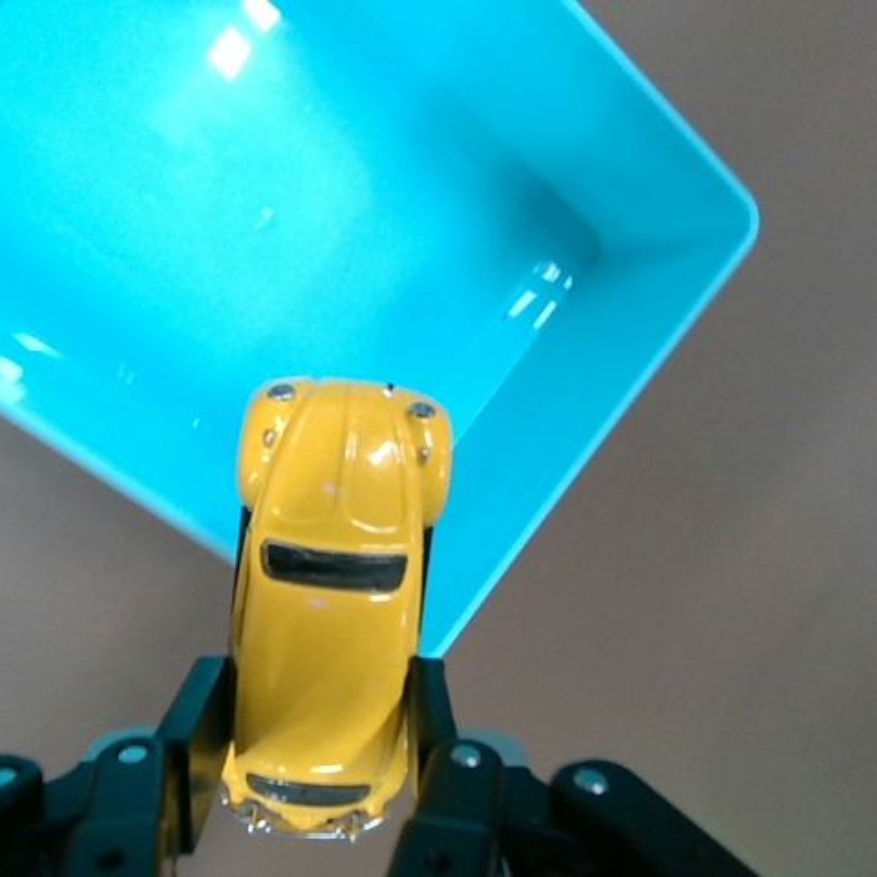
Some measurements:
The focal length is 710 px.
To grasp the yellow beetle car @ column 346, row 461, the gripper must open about 4.0 cm.
